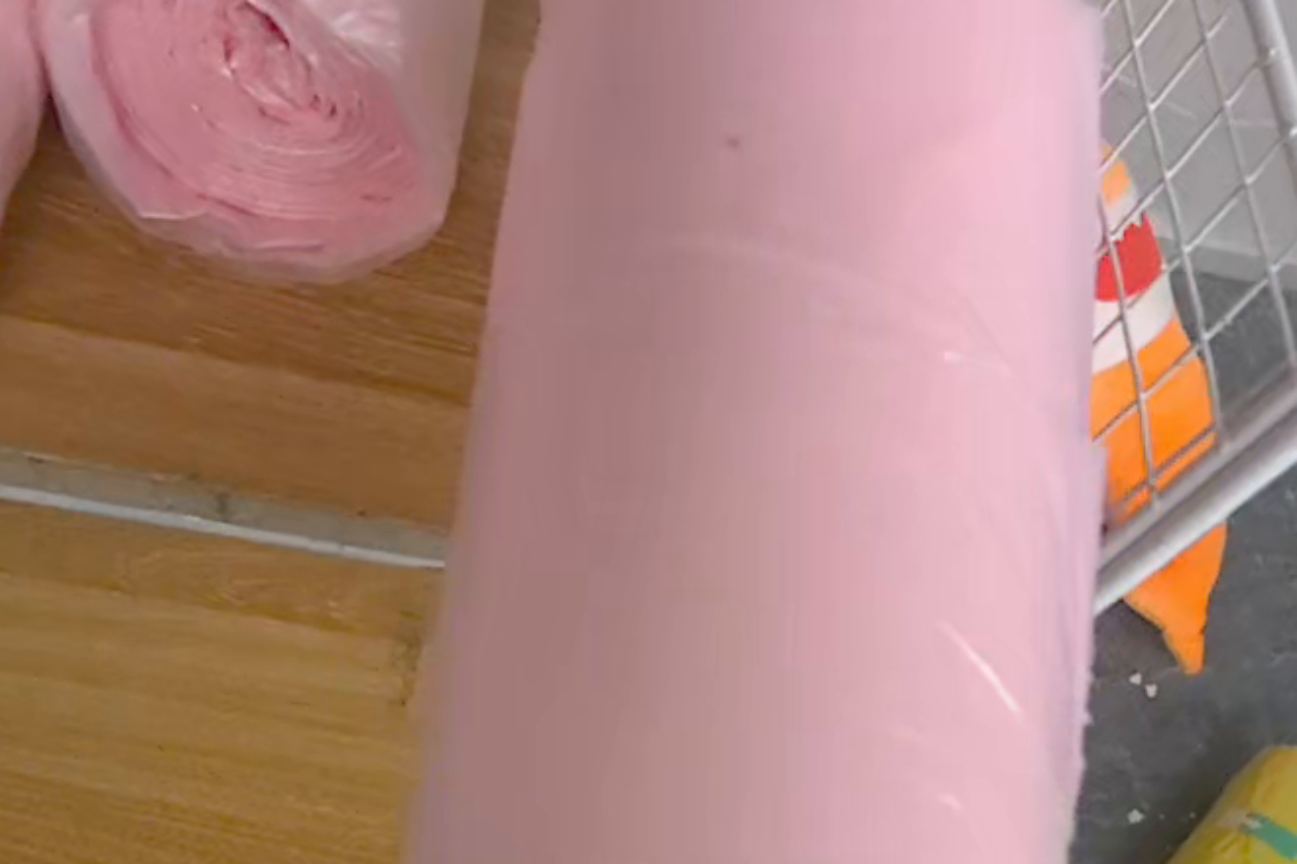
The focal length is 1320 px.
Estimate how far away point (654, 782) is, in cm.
7.1
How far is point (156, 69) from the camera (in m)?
0.163
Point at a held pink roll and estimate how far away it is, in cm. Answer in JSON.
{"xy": [746, 674], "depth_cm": 7.3}
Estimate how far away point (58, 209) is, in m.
0.181
